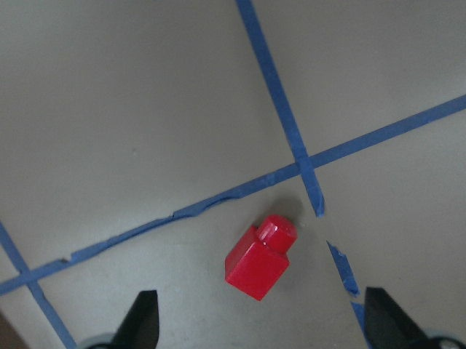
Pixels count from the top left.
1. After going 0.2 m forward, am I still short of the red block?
No.
